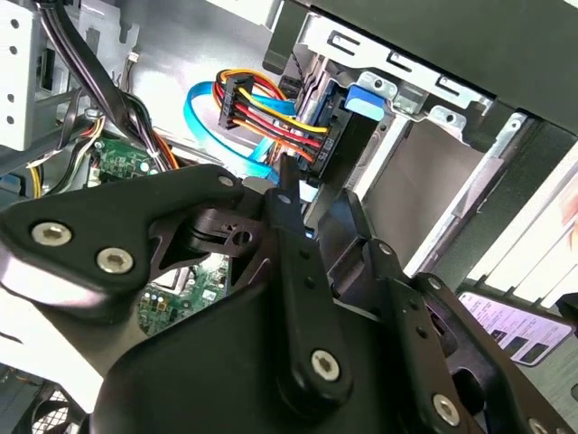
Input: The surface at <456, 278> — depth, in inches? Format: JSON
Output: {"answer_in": 7.0}
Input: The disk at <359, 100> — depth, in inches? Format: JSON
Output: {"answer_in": 5.8}
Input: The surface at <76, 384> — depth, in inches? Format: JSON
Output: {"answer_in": 2.6}
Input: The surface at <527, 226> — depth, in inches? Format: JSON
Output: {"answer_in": 14.3}
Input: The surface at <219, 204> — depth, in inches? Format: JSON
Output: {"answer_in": 4.1}
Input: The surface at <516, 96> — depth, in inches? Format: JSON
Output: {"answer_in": 5.4}
